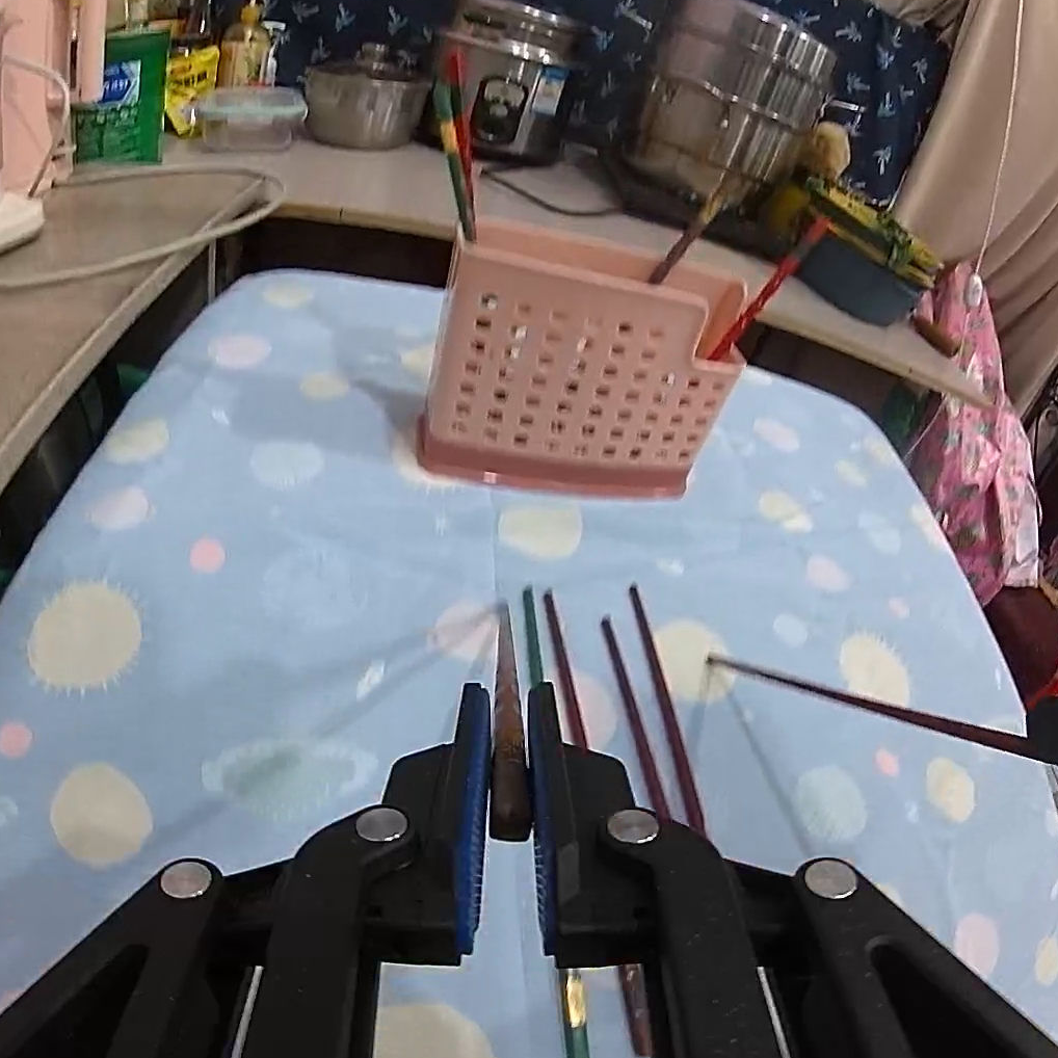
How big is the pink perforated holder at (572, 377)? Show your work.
Physical span ~ 15.9 cm
Edges: (563, 491), (611, 243)
Span in pixels = sqrt((611 - 563)**2 + (491 - 243)**2) = 253 px
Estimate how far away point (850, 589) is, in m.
0.41
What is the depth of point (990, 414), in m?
0.88
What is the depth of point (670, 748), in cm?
29.4
